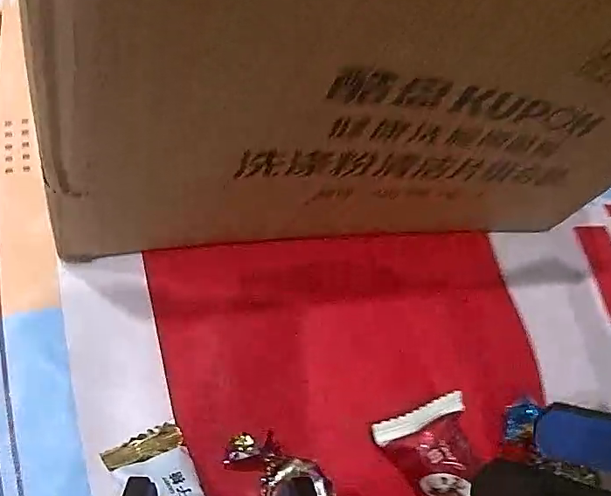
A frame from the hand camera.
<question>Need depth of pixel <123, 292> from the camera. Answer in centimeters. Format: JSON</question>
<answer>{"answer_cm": 17.5}</answer>
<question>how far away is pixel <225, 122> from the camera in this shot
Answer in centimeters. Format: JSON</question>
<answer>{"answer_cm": 12.9}</answer>
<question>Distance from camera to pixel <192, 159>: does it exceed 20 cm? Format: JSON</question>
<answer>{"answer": false}</answer>
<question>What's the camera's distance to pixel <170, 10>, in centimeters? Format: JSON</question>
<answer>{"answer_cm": 9.2}</answer>
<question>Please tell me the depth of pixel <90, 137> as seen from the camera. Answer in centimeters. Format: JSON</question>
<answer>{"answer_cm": 11.8}</answer>
